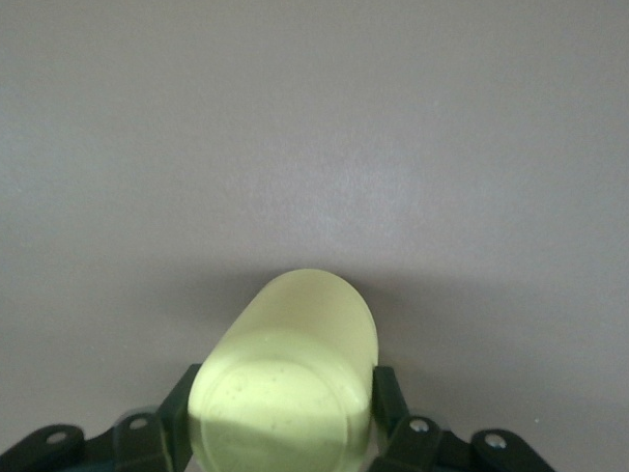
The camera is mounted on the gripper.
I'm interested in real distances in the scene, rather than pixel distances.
What's the spatial distance between pixel x=455, y=132 and pixel x=464, y=314?
Around 9.1cm.
Point to the cup.
x=287, y=395
